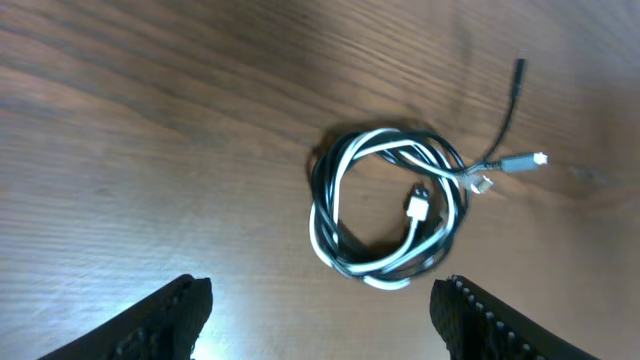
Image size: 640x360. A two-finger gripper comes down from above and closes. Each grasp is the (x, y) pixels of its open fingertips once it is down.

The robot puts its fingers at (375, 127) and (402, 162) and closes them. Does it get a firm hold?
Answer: No

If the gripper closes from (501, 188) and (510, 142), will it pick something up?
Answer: No

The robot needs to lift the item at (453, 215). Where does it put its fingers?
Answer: [[400, 198], [430, 108]]

